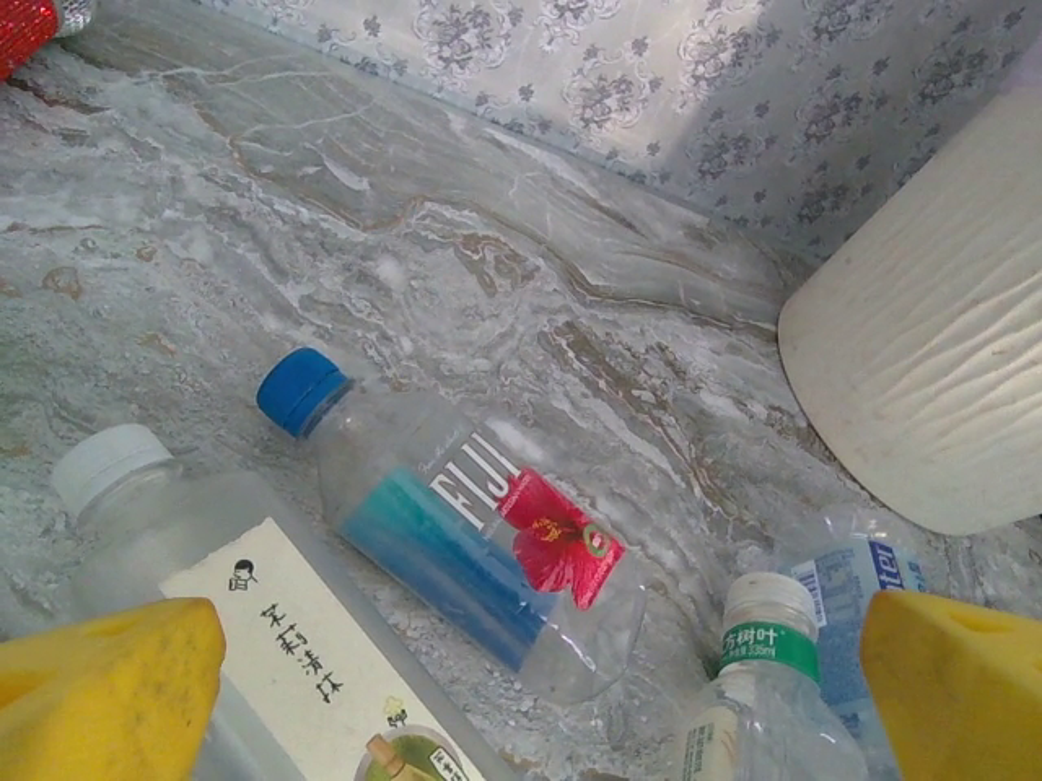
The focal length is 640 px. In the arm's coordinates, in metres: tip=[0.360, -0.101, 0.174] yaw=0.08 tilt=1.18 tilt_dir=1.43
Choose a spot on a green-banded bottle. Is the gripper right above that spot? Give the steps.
Green-banded bottle: pixel (766, 692)
Where the gripper would land: (359, 743)
Error right in the picture ~ 0.158 m
Error up in the picture ~ 0.032 m
Picture right, in the arm's axes = (cos(yaw), sin(yaw)) = (cos(0.08), sin(0.08)) = (0.997, 0.080)
Picture up, in the arm's axes = (-sin(yaw), cos(yaw)) = (-0.080, 0.997)
Move = error right * picture right + error up * picture up = 0.158 * (0.997, 0.080) + 0.032 * (-0.080, 0.997) = (0.155, 0.045) m
Goal = tip + move = (0.360, -0.101) + (0.155, 0.045) = (0.515, -0.056) m
Distance to move = sqrt(0.155**2 + 0.045**2) = 0.161 m
Lined up (within 0.02 m)? 0.161 >= 0.02, so no
